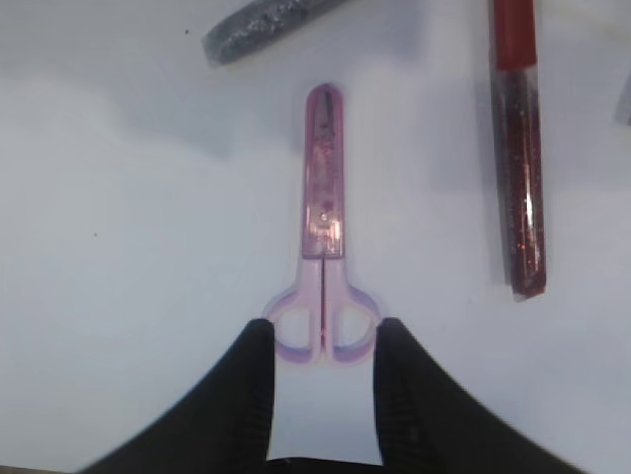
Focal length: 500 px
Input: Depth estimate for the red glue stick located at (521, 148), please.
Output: about 0.190 m
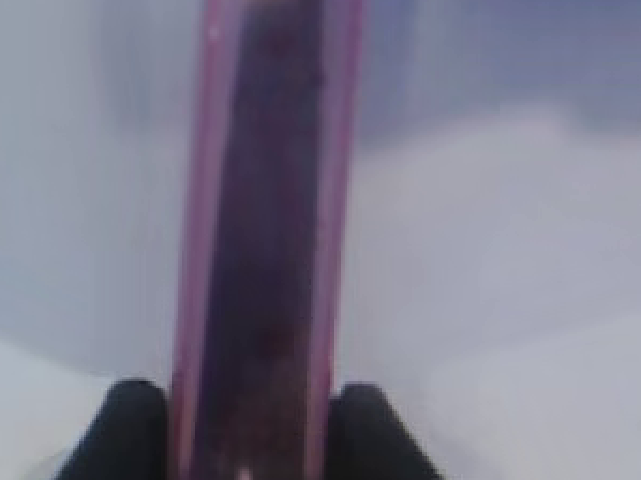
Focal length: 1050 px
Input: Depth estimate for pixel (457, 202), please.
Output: about 0.131 m
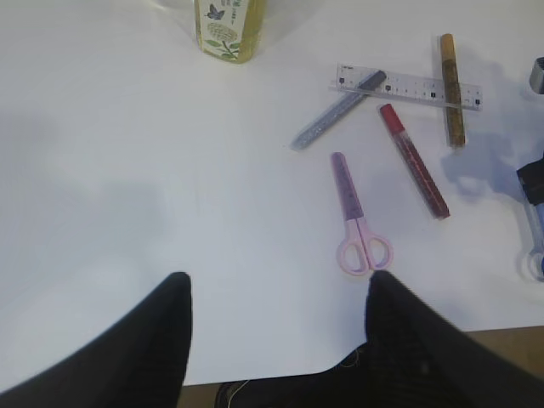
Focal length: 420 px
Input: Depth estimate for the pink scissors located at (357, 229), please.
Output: about 0.405 m
